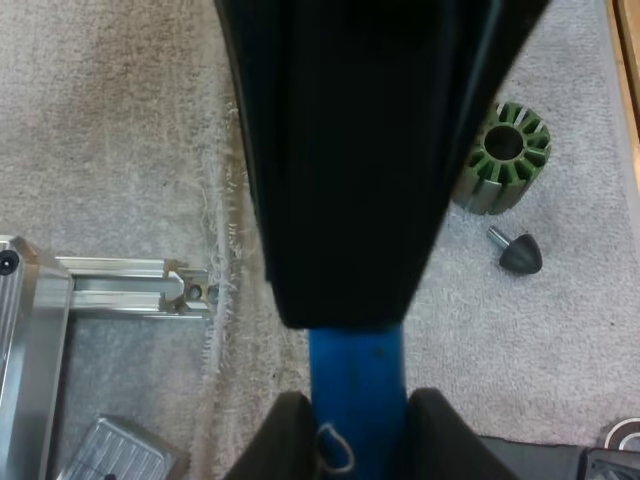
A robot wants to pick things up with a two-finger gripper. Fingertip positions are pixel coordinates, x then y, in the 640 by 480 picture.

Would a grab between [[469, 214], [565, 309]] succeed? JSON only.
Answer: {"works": false, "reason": "blocked"}

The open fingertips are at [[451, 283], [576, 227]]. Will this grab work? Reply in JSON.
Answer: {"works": true}

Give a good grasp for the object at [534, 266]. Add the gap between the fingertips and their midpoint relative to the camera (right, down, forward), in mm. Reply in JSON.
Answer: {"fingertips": [[450, 265], [582, 255]], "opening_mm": 62, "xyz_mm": [88, 5, 291]}

